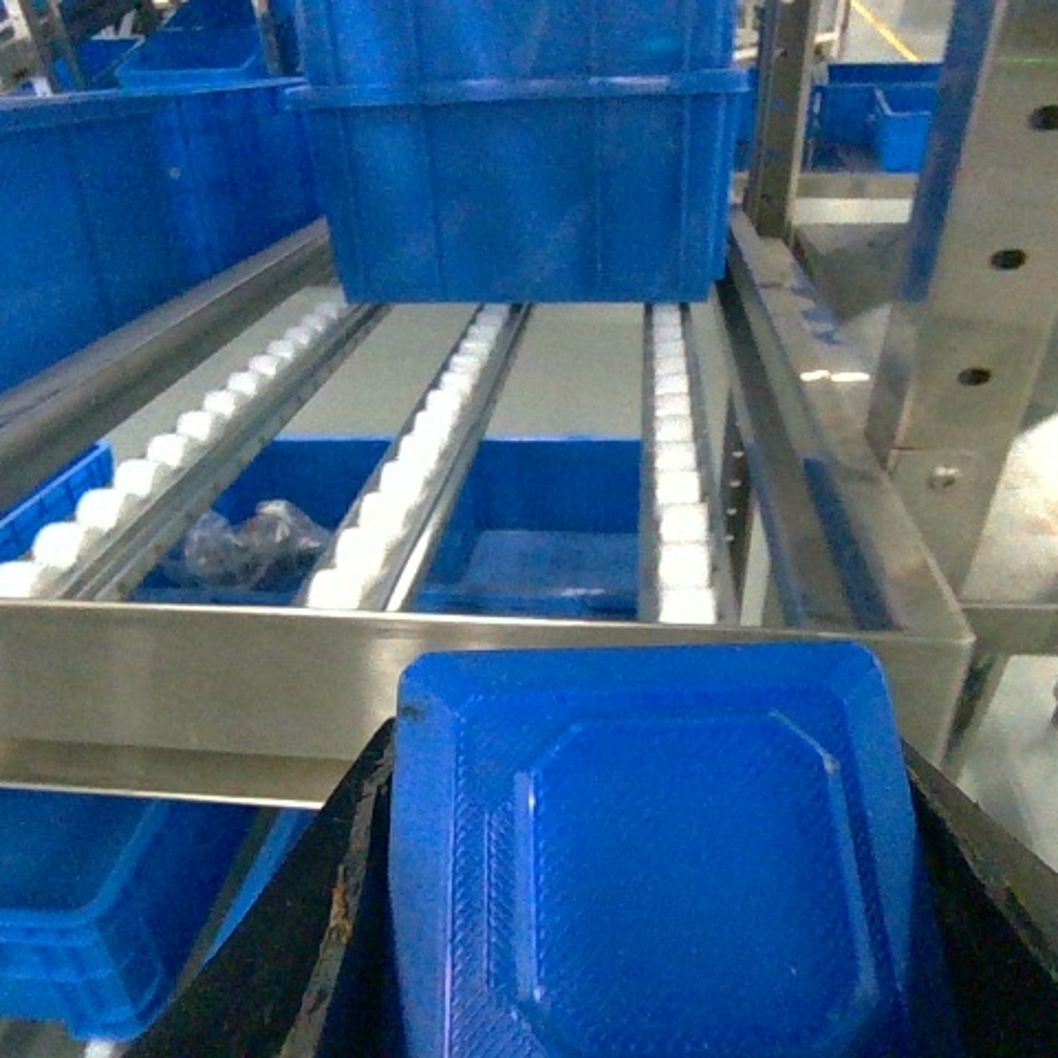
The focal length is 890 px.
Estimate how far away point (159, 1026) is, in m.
0.058
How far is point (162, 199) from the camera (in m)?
0.739
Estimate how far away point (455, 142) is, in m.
0.682
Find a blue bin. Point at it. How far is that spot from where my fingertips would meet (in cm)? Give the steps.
Where the fingertips would meet: at (620, 752), depth ≈ 10.0 cm
Blue bin: at (657, 847), depth ≈ 6.8 cm
Ahead = object depth - fingertip depth = 6.8 - 10.0 = -3.2 cm
Right of the fingertips ≈ 0.0 cm
Down from the fingertips ≈ 0.0 cm
Distance = √(ahead² + right² + down²) = √((-3.2)² + 0.0² + 0.0²) = 3.2 cm
